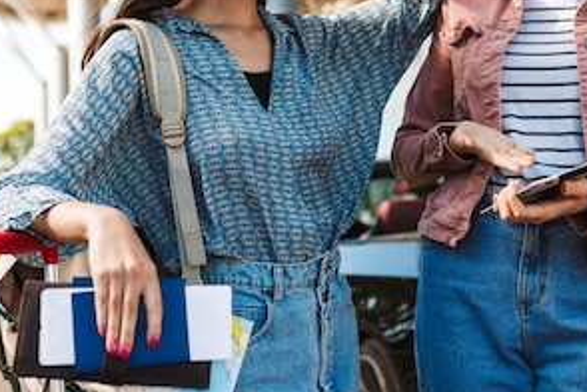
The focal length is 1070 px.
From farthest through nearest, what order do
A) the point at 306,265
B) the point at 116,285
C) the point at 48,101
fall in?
the point at 48,101
the point at 306,265
the point at 116,285

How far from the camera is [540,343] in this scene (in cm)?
202

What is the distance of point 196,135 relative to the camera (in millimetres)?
1834

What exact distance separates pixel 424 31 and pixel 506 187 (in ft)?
1.55

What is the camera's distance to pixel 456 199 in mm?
2135

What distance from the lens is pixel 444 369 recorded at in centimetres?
213

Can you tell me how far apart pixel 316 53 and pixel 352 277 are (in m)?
2.50

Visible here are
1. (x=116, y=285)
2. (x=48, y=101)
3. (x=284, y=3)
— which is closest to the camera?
(x=116, y=285)

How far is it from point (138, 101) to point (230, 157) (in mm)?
196

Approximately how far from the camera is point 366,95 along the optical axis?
2.15 metres

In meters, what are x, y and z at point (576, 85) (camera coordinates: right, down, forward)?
(0.55, -0.22, 2.04)

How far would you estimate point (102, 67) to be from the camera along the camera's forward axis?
1.87 meters

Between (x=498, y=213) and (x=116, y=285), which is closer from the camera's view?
(x=116, y=285)

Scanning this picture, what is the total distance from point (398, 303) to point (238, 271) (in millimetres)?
2354

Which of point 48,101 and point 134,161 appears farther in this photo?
point 48,101

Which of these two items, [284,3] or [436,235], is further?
[284,3]

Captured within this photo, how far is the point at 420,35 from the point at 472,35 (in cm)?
17

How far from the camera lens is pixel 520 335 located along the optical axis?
203 centimetres

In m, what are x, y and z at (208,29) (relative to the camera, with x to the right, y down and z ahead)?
(-0.16, -0.31, 1.98)

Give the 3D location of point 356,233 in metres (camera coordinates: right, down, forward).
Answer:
(0.30, 0.18, 5.17)

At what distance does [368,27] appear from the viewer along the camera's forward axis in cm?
222

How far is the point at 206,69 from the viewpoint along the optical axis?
1908 millimetres

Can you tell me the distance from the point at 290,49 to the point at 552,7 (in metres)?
0.54
